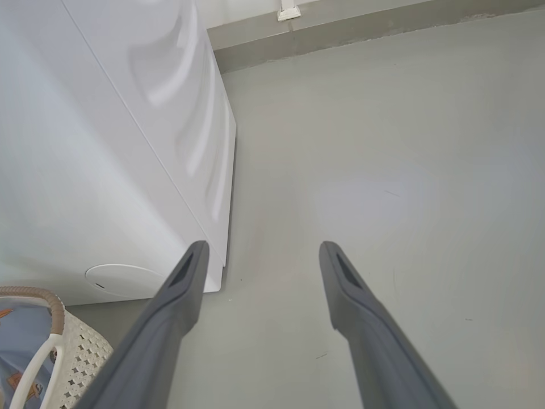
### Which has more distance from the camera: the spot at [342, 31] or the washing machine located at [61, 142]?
The spot at [342, 31] is the farther one.

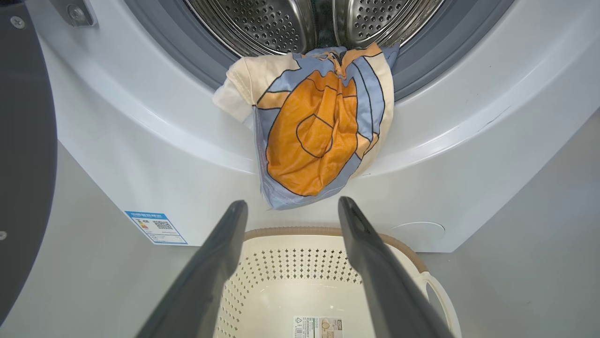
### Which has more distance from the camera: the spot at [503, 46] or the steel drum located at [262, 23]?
The steel drum located at [262, 23] is the farther one.

